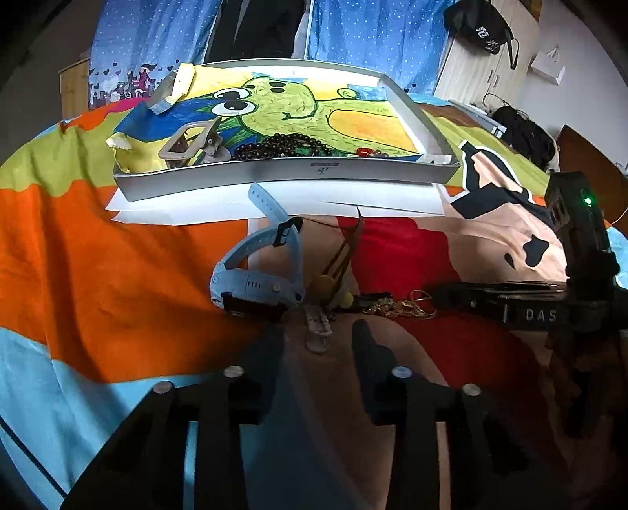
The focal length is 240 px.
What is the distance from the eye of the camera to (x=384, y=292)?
0.190 m

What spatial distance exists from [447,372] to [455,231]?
0.600ft

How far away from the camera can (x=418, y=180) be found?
0.232 metres

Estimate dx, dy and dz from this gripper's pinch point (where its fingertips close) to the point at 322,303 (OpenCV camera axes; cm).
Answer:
(0.4, -1.0, 2.1)

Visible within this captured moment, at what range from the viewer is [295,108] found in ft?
0.837

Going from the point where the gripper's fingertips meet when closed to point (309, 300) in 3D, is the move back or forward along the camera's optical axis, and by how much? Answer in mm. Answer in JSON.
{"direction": "forward", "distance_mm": 22}

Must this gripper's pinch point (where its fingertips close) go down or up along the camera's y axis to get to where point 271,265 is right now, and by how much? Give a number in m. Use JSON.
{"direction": "up", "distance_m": 0.034}

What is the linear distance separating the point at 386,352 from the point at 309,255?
0.366 feet

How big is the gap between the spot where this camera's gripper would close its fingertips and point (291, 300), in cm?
2.0

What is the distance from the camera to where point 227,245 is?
0.571 feet

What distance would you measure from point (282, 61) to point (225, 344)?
0.391 m

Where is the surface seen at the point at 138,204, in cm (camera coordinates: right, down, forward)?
(-15.4, -5.2, 16.4)

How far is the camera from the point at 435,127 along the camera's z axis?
25.0 centimetres

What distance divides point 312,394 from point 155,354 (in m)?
0.082

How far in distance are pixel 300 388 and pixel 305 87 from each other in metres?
0.367

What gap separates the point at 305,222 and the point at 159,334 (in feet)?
0.464

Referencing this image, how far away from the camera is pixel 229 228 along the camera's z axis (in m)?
0.181

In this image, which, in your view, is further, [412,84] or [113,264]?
[412,84]

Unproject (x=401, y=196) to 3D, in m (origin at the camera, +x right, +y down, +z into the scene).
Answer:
(0.093, -0.073, 0.242)

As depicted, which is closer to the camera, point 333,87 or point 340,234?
point 340,234

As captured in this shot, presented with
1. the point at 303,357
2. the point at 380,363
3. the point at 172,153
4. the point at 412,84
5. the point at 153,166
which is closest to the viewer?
the point at 380,363

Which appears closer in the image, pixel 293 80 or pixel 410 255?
pixel 410 255

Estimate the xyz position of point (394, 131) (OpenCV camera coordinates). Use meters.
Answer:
(0.105, -0.177, 0.273)

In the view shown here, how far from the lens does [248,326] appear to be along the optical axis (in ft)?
0.428

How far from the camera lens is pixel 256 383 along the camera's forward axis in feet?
0.242

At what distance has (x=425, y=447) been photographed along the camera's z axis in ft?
0.149

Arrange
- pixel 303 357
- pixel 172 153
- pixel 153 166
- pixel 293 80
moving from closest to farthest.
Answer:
pixel 303 357
pixel 172 153
pixel 153 166
pixel 293 80
